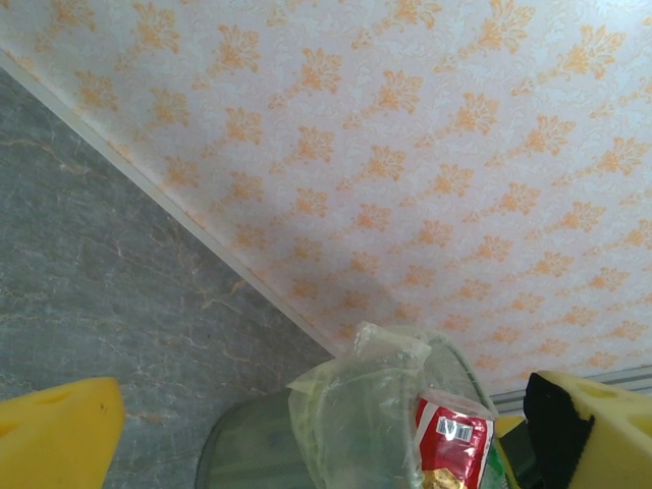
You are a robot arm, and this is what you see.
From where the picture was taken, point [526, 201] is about 538mm away.
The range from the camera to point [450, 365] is 487mm.
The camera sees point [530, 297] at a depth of 661mm.
